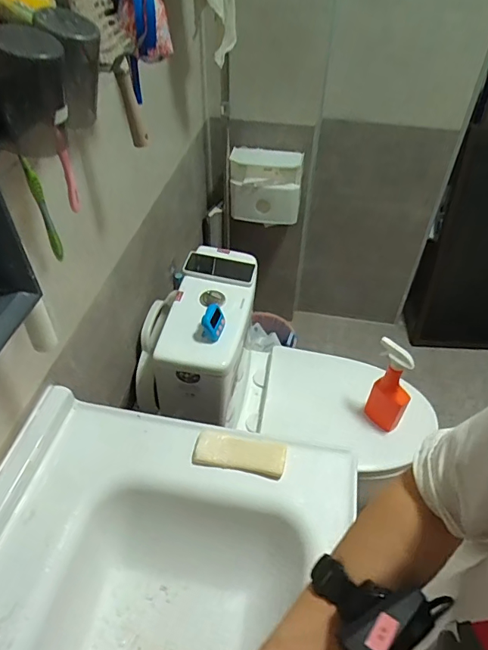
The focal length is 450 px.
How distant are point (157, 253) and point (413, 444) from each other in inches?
31.37

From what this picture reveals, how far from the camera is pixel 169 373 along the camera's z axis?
2.997 feet

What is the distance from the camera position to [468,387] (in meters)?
1.847

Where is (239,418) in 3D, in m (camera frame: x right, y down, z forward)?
(-0.012, 0.246, 1.199)

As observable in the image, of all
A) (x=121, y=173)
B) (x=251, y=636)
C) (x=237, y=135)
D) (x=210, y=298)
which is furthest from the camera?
(x=237, y=135)

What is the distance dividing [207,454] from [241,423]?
514 mm

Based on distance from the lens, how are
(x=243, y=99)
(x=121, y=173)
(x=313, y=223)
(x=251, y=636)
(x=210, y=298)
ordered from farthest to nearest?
1. (x=313, y=223)
2. (x=243, y=99)
3. (x=210, y=298)
4. (x=121, y=173)
5. (x=251, y=636)

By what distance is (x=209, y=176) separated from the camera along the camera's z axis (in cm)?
140.4

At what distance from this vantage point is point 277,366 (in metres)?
1.281

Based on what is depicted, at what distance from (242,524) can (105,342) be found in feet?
1.543

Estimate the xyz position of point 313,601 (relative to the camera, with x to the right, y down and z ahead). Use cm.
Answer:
(5.4, 21.4, 35.1)

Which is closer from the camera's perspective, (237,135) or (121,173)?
(121,173)

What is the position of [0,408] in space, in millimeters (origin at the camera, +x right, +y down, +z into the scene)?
(-329, 112, 614)

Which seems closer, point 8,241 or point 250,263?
point 8,241

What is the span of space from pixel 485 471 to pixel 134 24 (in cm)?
77.8

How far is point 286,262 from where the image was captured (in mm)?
1870

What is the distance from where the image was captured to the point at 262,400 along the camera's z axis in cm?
122.9

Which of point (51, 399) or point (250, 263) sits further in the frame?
point (250, 263)

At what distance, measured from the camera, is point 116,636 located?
648 millimetres

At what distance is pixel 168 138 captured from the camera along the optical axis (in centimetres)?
111.6

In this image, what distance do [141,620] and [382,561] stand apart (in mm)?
476

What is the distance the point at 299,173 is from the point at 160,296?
595 mm

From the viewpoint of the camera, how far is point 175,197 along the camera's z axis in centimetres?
120.0
